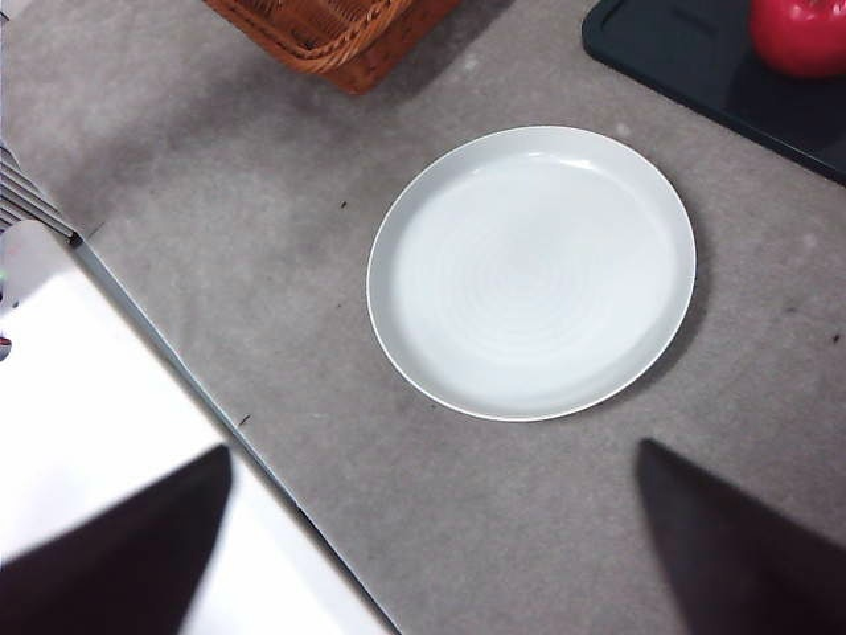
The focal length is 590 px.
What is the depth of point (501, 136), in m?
0.377
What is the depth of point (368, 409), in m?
0.351
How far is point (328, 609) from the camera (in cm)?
31.5
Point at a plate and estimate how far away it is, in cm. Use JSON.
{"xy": [532, 271], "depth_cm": 35.1}
